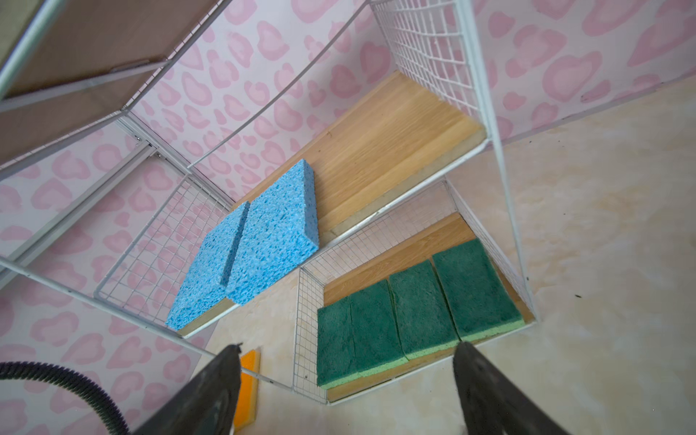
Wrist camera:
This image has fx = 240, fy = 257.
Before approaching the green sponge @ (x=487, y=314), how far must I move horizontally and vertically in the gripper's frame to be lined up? Right by 6.5 inches / down by 5.2 inches.
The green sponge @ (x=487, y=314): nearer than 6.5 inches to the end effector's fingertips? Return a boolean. False
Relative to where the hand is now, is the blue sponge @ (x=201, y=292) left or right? Left.
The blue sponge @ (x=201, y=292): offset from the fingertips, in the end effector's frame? Left by 4.8 inches / down by 2.3 inches / forward by 3.9 inches.
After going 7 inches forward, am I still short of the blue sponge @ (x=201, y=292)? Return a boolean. False
